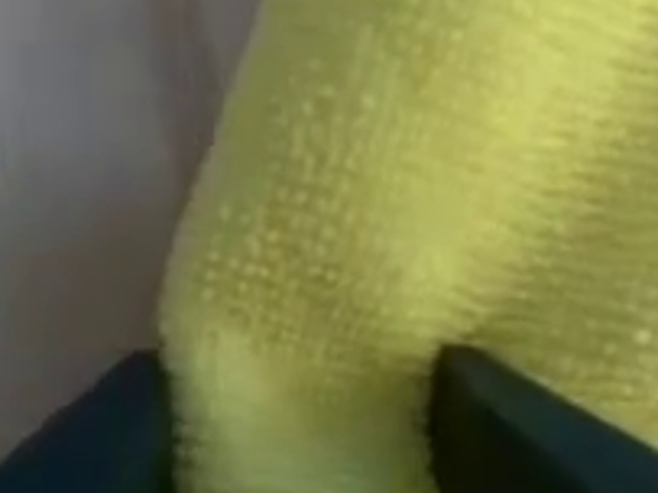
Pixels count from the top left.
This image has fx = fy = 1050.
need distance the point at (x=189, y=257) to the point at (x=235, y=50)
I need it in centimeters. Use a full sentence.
The actual distance between the point at (x=189, y=257) and the point at (x=235, y=50) is close to 2.2 centimeters.

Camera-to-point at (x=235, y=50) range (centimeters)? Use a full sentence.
The distance between the lens and the point at (x=235, y=50) is 10.3 centimeters.

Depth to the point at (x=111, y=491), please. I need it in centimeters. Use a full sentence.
Relative to the camera, the point at (x=111, y=491) sits at a depth of 7.2 centimeters.

